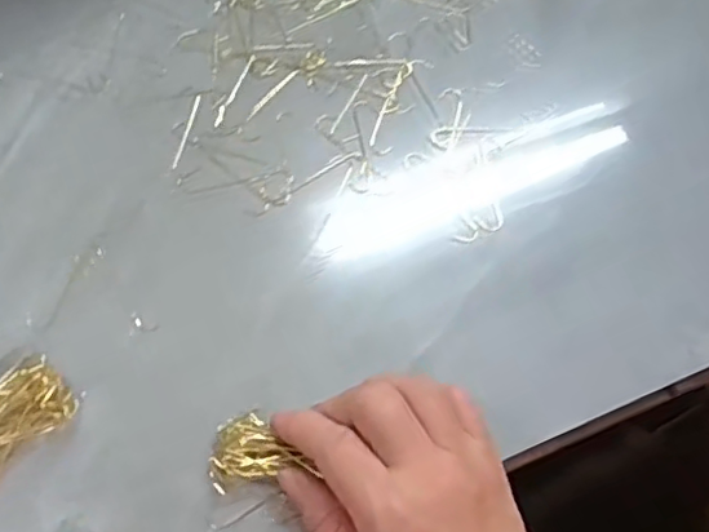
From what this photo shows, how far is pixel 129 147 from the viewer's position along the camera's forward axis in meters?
0.425

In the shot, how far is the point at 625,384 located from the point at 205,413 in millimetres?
213

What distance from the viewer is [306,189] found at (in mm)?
424

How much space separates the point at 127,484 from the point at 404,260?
18.3cm

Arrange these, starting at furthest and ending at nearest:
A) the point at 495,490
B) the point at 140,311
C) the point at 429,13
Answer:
the point at 429,13 → the point at 140,311 → the point at 495,490

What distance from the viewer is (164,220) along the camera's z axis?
406 mm

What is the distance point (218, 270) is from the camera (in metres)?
0.397

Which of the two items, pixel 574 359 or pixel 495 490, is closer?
pixel 495 490

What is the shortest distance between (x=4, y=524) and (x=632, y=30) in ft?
1.544

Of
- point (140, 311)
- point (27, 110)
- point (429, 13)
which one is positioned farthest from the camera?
point (429, 13)

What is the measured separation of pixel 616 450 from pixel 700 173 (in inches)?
7.06

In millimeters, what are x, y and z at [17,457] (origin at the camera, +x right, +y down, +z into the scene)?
(-155, 88, 333)

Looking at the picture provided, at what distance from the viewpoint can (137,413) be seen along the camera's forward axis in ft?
1.157

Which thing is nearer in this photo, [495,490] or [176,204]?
[495,490]

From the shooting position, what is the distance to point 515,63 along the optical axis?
48.9cm

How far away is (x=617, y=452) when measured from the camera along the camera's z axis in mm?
503

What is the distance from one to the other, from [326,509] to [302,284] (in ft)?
0.400

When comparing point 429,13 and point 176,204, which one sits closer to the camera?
point 176,204

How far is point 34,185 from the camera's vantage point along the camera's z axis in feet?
1.336

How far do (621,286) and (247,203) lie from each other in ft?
0.676

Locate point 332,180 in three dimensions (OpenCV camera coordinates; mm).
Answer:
(-13, -48, 430)

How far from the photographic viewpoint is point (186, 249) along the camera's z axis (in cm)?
40.0

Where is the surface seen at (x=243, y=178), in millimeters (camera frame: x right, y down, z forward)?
(-62, -48, 422)
